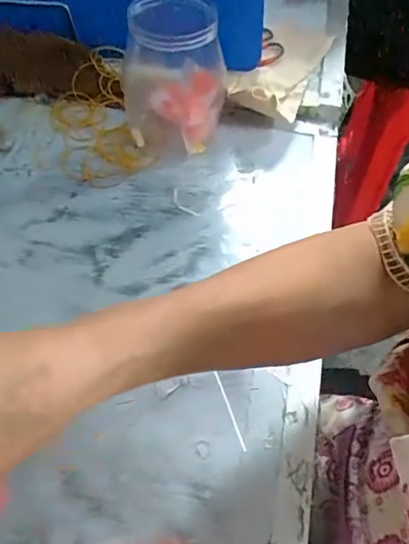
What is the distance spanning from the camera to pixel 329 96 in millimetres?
566

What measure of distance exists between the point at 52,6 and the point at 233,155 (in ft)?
0.858

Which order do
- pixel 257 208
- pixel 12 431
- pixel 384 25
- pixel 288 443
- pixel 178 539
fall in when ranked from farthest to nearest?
pixel 384 25 → pixel 257 208 → pixel 288 443 → pixel 178 539 → pixel 12 431

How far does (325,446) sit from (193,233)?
22.3cm

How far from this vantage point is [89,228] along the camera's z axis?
49.0 centimetres

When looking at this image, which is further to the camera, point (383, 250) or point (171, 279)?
point (171, 279)

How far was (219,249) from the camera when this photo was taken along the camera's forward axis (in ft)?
1.529

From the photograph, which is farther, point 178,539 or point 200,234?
point 200,234

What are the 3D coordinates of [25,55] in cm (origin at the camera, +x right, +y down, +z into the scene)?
(-24.0, -29.0, 67.2)

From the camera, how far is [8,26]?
0.616m

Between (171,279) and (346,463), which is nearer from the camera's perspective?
(346,463)

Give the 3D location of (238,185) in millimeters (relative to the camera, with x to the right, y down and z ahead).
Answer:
(35, -89, 515)

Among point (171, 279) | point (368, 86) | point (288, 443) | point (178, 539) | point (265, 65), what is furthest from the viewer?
point (368, 86)

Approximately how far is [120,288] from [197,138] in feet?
0.589

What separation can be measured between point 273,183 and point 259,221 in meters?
0.056

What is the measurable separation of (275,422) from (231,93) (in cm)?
36.2

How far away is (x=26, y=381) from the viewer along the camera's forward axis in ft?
0.669

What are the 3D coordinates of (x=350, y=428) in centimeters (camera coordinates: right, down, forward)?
(11.3, 12.0, 37.9)

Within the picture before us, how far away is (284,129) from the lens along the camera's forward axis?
0.560m

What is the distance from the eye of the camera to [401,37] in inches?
29.03

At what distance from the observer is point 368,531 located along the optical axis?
0.322 meters

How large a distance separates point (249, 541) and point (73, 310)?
236mm

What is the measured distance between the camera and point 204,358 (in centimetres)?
25.7
